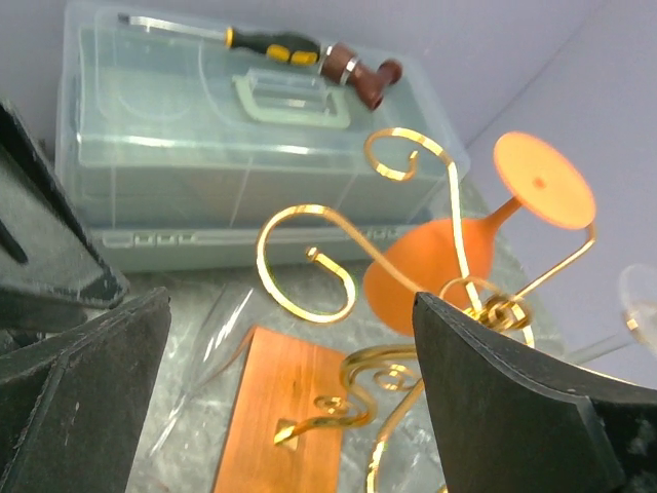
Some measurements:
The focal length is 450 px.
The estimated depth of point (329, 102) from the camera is 455 millimeters.
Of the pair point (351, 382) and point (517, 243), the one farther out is point (517, 243).
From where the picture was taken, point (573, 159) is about 693 millimeters away.
